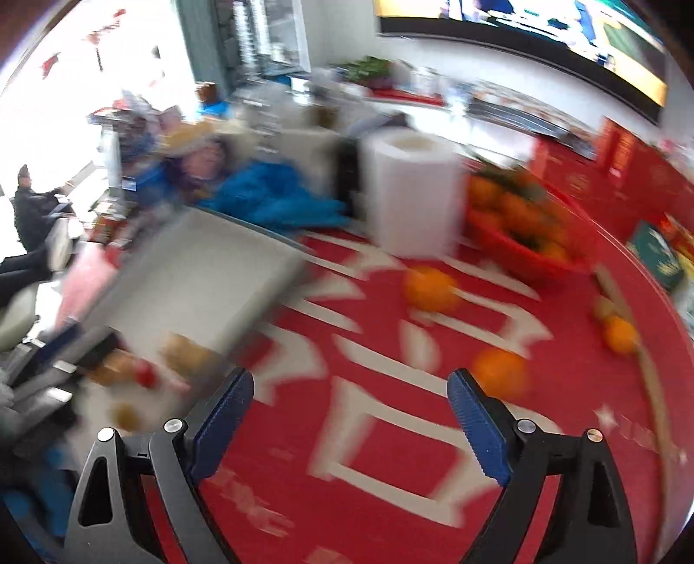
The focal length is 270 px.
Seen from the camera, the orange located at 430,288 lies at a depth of 186 millimeters.
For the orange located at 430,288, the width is 43 millimeters.
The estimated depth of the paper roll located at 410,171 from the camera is 177 millimeters.
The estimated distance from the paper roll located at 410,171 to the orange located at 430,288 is 88 millimeters.
